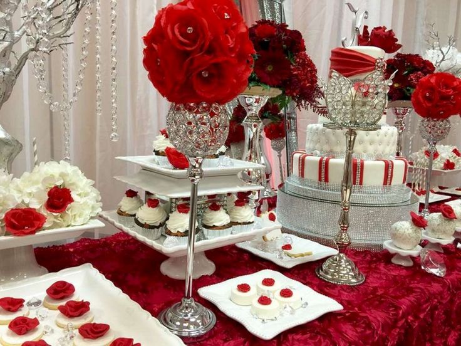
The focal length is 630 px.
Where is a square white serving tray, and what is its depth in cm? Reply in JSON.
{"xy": [183, 172], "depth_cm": 123.6}
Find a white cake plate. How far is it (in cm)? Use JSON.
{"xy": [200, 247], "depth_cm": 121.7}
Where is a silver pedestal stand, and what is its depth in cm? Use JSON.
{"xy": [196, 146], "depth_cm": 102.3}
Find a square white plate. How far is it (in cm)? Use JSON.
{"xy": [275, 325], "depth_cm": 108.5}
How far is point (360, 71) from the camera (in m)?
1.633
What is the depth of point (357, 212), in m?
1.528
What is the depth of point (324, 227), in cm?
155.5
